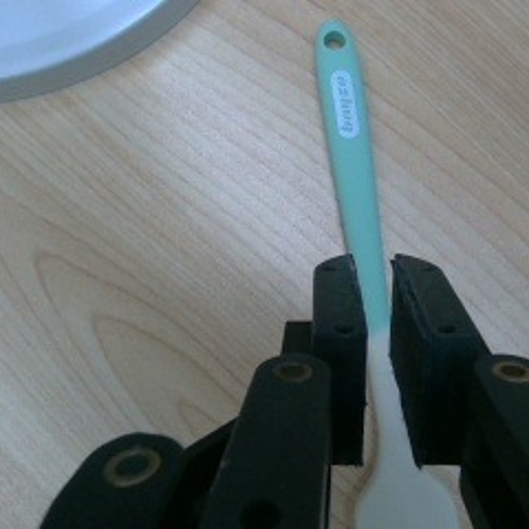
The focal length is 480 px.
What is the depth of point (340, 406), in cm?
7.8
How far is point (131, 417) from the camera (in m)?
0.151
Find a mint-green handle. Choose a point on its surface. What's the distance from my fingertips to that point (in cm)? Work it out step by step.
Where the fingertips would meet: at (369, 292), depth: about 11.2 cm
Mint-green handle: at (340, 84), depth: about 16.3 cm
Ahead = object depth - fingertip depth = 16.3 - 11.2 = 5.1 cm
Right of the fingertips: about -0.6 cm
Down from the fingertips: about -6.8 cm
Total distance = sqrt(ahead^2 + right^2 + down^2) = sqrt(5.1^2 + (-0.6)^2 + (-6.8)^2) = 8.5 cm
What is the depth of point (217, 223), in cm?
16.1
